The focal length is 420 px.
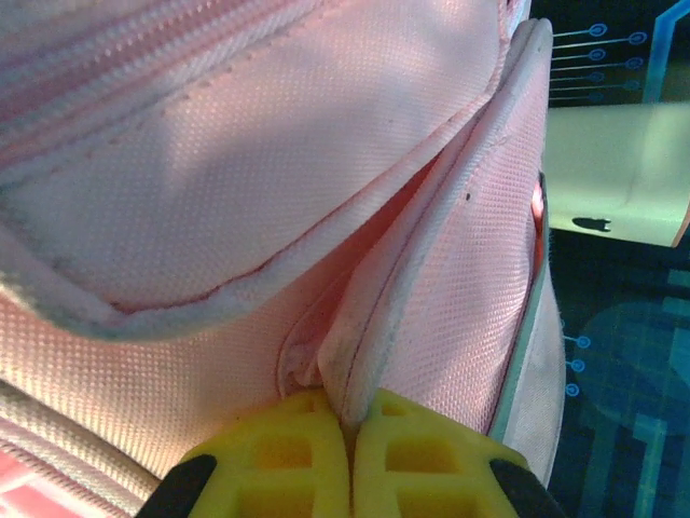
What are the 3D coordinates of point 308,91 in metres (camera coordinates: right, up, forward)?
(-0.006, 0.028, 0.071)

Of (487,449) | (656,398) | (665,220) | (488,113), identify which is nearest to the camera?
(487,449)

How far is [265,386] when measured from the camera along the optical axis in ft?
0.264

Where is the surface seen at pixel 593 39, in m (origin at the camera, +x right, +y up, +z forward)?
(0.290, 0.255, 0.484)

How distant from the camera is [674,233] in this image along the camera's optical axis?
43.2cm

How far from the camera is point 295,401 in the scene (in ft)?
0.265

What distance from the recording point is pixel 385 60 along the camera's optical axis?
79 millimetres

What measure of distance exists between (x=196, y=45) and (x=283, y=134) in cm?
1.8

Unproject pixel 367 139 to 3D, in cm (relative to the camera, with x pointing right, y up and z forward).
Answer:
(0.4, 2.3, 8.0)

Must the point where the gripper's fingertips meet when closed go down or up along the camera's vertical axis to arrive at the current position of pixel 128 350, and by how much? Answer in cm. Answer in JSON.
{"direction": "up", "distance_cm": 2.0}

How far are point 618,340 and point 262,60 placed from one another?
70.0cm

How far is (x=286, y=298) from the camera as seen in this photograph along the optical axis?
79mm

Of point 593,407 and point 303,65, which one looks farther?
point 593,407

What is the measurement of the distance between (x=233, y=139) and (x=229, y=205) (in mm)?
10

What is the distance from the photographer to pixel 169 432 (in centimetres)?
7.1

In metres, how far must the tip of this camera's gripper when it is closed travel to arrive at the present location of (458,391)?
0.030

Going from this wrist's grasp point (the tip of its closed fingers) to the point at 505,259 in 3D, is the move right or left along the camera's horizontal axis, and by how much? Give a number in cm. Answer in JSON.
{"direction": "right", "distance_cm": 4.3}

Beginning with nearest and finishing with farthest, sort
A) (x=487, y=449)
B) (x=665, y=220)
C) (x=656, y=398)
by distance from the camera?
(x=487, y=449) → (x=665, y=220) → (x=656, y=398)

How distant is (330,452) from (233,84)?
5.8cm

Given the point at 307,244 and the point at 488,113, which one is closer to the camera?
the point at 307,244

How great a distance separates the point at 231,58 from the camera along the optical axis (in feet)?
0.205

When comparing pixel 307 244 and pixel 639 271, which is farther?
pixel 639 271

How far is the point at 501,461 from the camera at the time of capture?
61mm

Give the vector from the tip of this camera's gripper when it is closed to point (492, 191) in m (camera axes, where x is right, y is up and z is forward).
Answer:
(0.036, 0.051, 0.012)

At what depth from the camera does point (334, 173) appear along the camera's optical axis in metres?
0.077

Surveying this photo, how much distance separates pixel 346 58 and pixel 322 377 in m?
0.057
